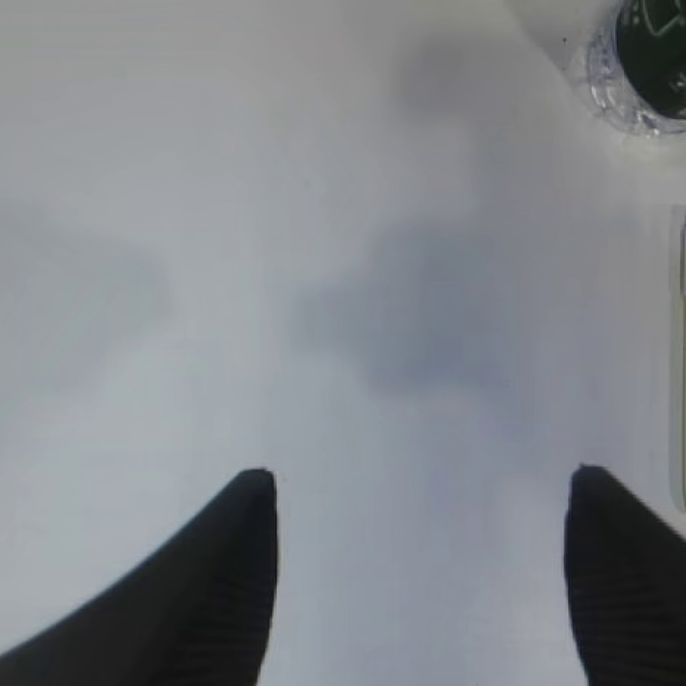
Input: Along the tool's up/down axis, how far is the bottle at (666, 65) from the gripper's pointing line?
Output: 2.6 inches up
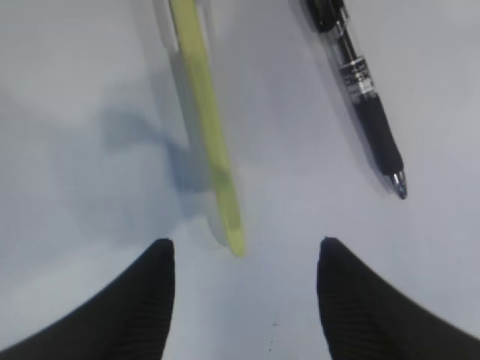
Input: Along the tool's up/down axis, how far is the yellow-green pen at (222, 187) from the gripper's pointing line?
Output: 0.3 inches up
